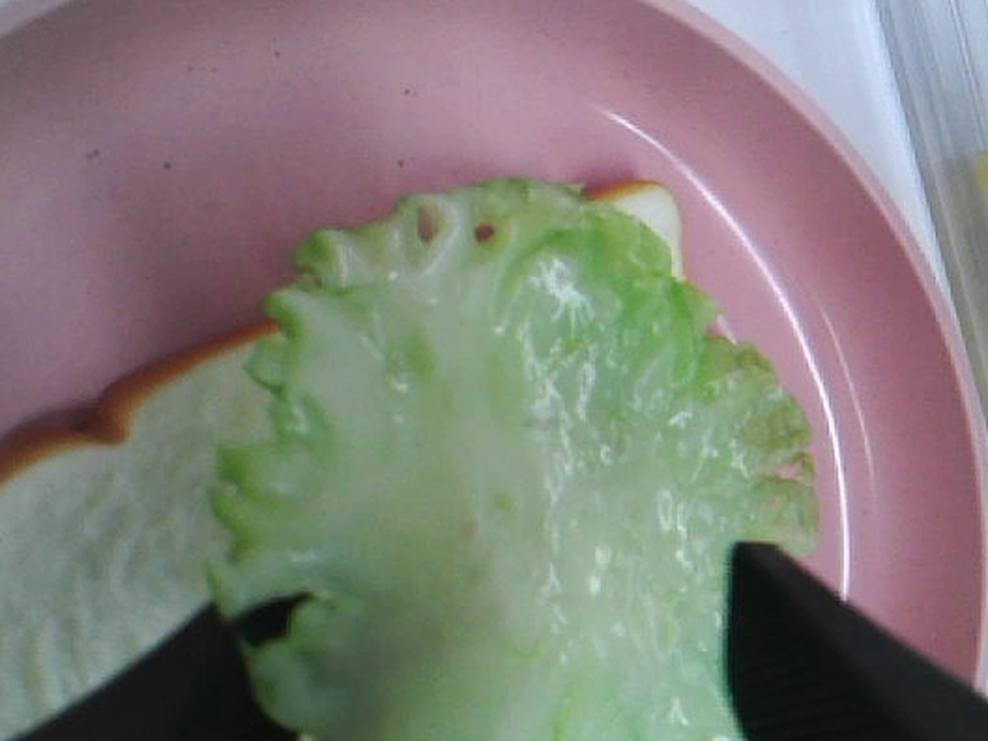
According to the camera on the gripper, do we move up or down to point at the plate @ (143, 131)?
Head up to aim at the plate.
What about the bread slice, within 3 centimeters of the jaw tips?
no
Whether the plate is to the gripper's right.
no
